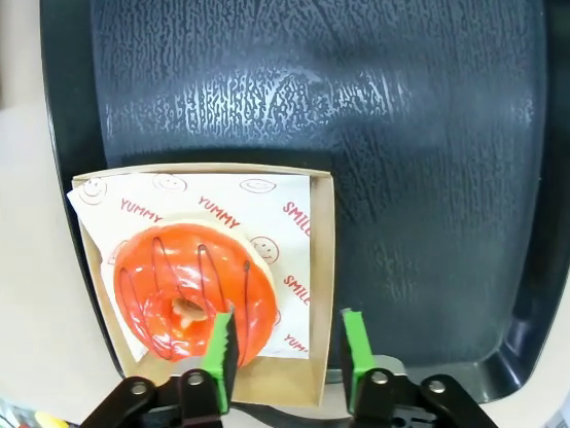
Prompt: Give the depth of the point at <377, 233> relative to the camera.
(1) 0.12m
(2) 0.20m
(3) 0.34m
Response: (2) 0.20m

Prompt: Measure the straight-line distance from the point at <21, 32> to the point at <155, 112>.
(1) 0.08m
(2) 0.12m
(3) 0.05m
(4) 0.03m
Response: (2) 0.12m

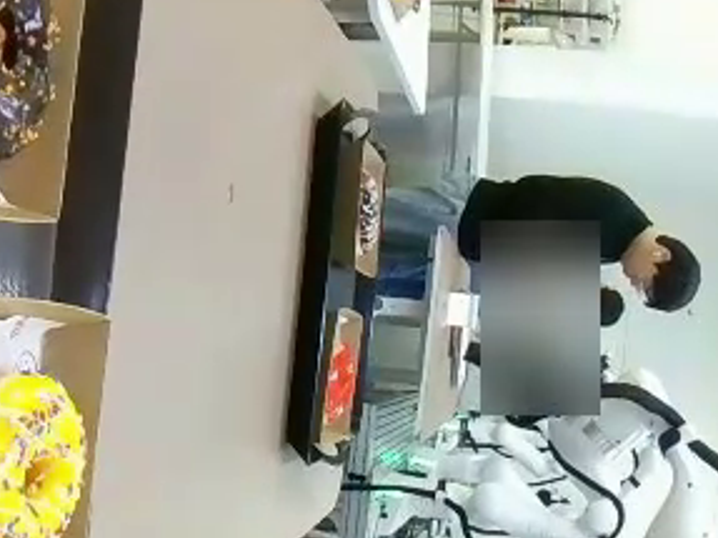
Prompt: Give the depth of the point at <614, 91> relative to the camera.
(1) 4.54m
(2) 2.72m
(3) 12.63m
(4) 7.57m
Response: (1) 4.54m

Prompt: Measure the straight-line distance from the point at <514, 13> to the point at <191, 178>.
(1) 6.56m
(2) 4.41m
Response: (2) 4.41m

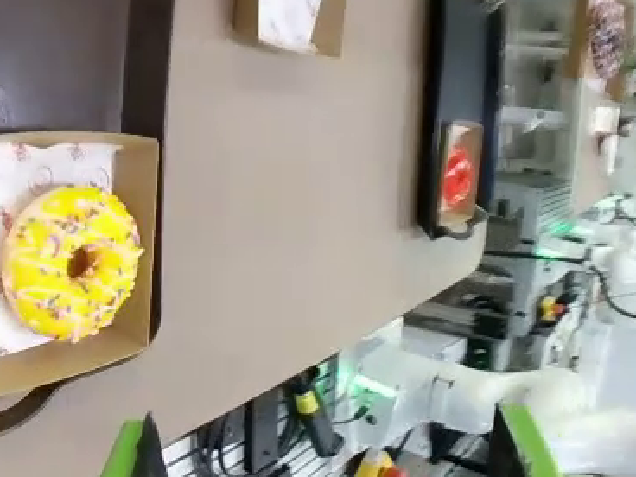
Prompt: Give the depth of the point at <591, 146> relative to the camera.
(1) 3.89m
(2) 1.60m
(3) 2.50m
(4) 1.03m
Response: (3) 2.50m

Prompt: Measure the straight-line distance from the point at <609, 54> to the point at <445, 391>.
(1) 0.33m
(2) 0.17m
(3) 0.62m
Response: (3) 0.62m

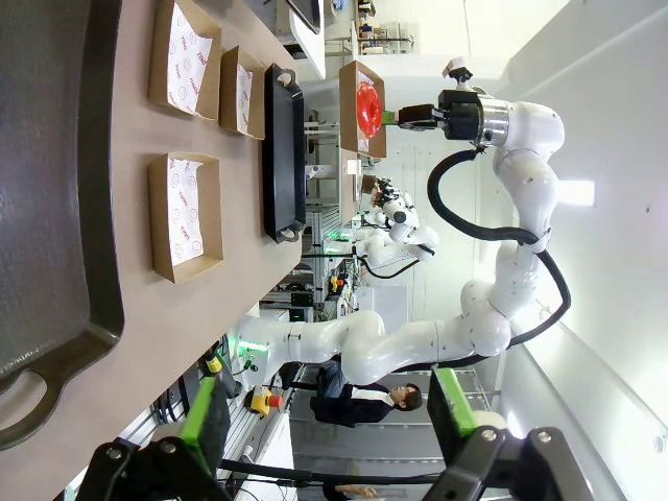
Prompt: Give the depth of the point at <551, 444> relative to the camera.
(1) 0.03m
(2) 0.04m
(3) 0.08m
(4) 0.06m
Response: (3) 0.08m

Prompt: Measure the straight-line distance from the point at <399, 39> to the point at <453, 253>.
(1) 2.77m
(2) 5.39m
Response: (1) 2.77m

